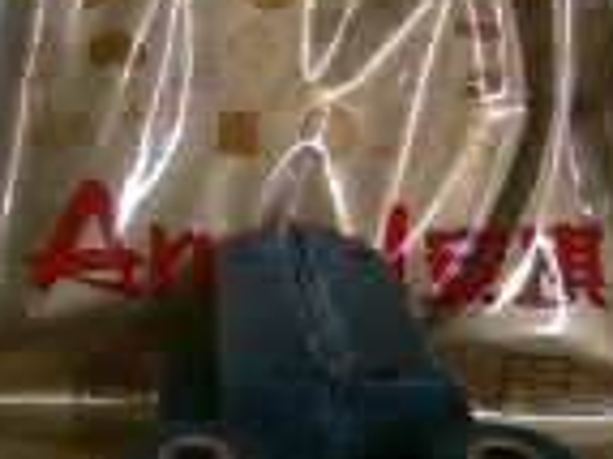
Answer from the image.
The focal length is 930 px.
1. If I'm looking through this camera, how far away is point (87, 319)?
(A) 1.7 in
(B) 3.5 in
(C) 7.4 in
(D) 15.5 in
B
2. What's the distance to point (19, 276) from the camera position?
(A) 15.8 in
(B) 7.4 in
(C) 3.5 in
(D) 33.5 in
C
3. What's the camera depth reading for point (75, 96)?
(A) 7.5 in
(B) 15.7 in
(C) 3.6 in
C
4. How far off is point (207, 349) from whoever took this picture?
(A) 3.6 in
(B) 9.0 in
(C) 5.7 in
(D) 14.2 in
A
